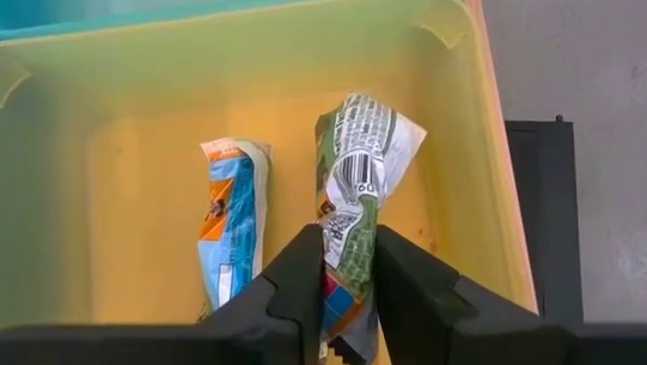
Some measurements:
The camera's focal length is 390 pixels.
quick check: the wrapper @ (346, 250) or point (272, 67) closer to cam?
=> The wrapper @ (346, 250), by the look of it.
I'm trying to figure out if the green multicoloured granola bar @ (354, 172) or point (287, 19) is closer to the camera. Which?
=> That would be the green multicoloured granola bar @ (354, 172).
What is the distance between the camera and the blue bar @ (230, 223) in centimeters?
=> I'd estimate 16.1 centimeters.
